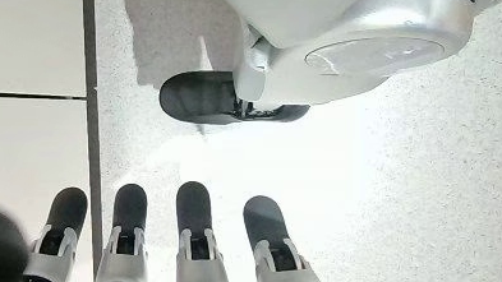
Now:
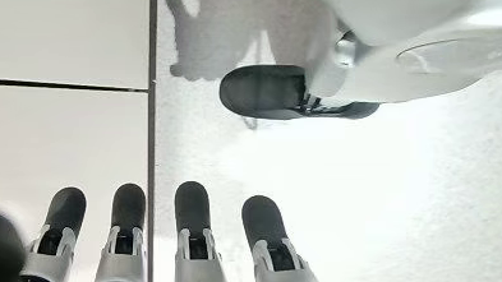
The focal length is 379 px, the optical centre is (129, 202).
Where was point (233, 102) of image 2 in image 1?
[173, 108]
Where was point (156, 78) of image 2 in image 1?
[97, 85]
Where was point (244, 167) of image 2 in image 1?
[188, 172]
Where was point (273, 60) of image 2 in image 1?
[210, 66]
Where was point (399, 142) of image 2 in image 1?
[328, 143]
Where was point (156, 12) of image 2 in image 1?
[94, 19]
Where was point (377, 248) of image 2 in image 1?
[315, 244]
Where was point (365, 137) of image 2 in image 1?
[300, 138]
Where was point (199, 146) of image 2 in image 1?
[144, 152]
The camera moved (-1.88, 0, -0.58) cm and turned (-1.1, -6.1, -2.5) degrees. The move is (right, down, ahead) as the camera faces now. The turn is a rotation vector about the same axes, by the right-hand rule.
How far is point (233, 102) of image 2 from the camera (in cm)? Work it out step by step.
Same point in image 1: (173, 108)
Lens distortion: small
Without the rotation = (173, 108) rotated by (1.1, 6.1, 2.5) degrees = (219, 101)
Shift in x = 219 - 233 = -14 px
Pixels from centre = 219 - 129 = 90 px
Depth = (focal length × move right - pixels from centre × move ahead) / shift = (379 × (-1.88) - 90 × (-0.58)) / (-14) = (-712.52 - (-52.2)) / (-14) = -660.32 / (-14) = 47.2 cm
